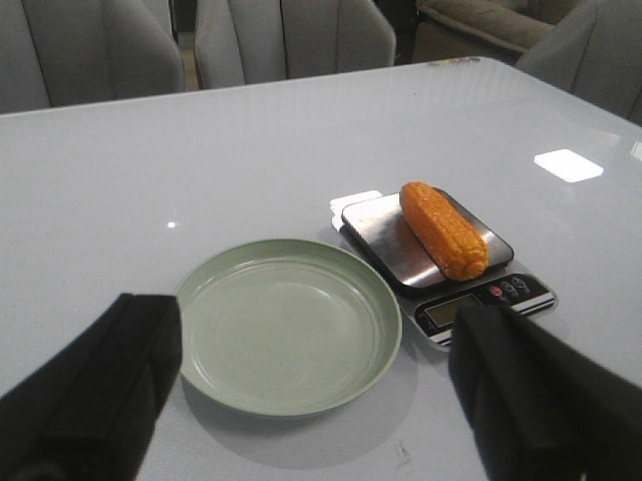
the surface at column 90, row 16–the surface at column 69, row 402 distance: 1.071 m
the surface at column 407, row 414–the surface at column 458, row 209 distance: 0.244 m
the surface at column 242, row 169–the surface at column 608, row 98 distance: 0.891 m
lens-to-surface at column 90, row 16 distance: 0.969 m
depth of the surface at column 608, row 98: 1.104 m
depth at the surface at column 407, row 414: 0.378 m
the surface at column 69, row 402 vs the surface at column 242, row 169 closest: The surface at column 69, row 402
